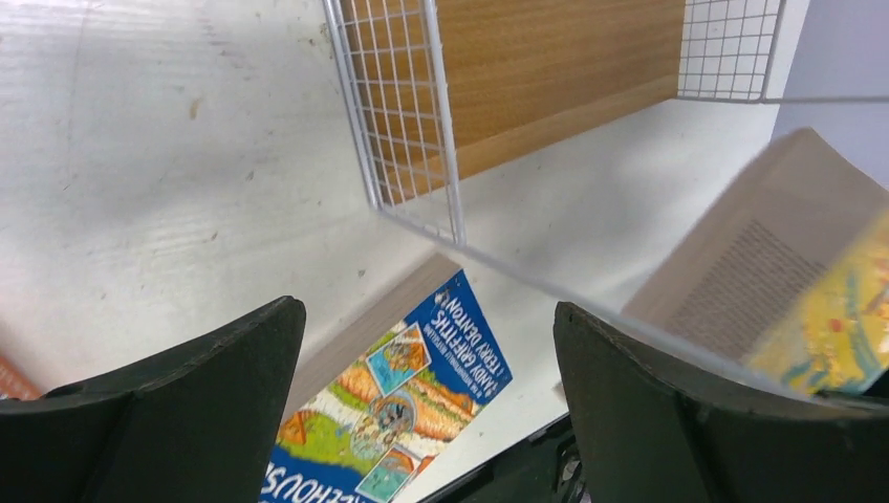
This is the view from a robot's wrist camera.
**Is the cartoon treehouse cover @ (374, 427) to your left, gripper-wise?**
yes

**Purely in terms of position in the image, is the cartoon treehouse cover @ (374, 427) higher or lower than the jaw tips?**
lower

